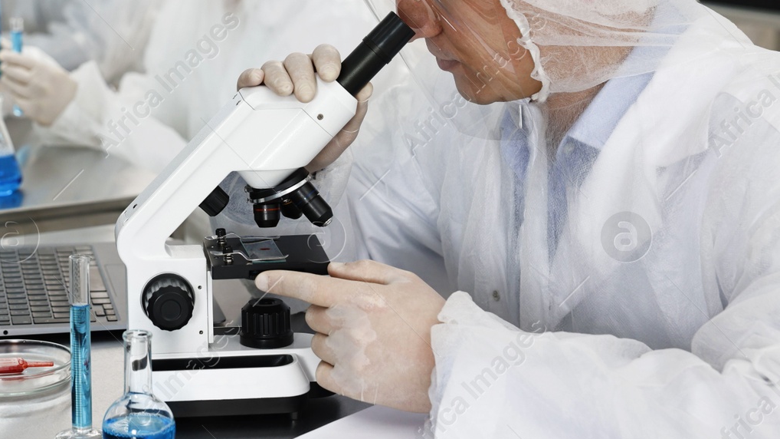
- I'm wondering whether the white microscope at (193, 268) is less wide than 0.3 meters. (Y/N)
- Y
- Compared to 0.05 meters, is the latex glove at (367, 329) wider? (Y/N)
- Y
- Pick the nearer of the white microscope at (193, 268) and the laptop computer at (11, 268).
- the white microscope
